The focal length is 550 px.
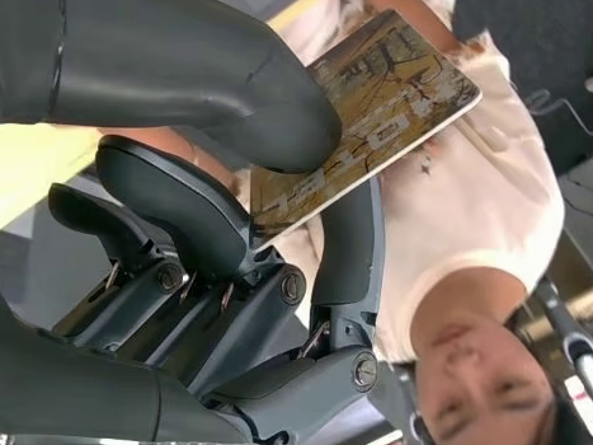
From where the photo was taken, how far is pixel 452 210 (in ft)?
2.270

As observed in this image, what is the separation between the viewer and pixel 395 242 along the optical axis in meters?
0.719

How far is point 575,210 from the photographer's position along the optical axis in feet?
8.328

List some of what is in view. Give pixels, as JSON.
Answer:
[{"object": "room key card", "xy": [368, 116]}]

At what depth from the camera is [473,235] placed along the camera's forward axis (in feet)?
2.202

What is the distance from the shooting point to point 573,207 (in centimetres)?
255.3

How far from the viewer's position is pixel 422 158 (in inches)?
29.07
